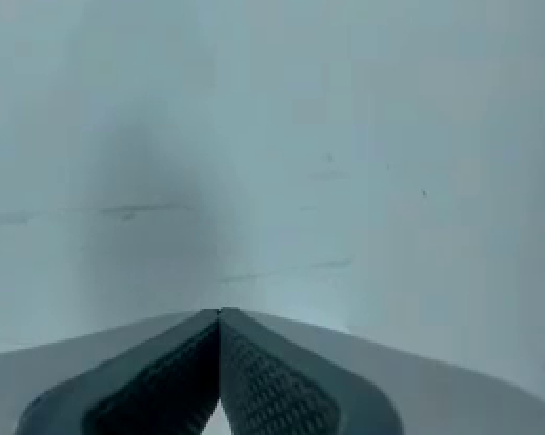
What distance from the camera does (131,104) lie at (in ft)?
1.726

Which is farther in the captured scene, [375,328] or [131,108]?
[375,328]

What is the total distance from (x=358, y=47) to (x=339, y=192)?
295 mm

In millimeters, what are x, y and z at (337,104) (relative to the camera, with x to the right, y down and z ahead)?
(131, -216, 590)

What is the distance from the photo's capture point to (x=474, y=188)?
676 millimetres

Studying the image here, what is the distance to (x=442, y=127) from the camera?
63.7cm

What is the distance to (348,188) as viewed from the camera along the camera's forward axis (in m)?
0.624

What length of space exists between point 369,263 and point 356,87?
14.01 inches

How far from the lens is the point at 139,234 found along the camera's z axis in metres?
0.576

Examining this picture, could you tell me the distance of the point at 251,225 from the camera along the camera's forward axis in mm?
606

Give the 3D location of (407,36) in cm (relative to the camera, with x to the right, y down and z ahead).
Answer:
(29.9, -36.8, 58.9)

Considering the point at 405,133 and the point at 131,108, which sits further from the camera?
the point at 405,133

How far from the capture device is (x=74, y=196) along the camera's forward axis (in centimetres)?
54.1

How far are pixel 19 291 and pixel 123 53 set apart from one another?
0.550 meters

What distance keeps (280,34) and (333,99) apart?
0.164 m

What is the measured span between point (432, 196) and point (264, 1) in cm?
53.2

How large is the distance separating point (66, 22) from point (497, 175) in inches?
39.67

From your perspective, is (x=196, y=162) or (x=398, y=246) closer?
(x=196, y=162)

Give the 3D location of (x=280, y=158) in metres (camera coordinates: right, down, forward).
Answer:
(0.017, -0.110, 0.592)

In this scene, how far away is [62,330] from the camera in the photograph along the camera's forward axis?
0.588m

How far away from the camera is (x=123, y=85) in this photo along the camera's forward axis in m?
0.516
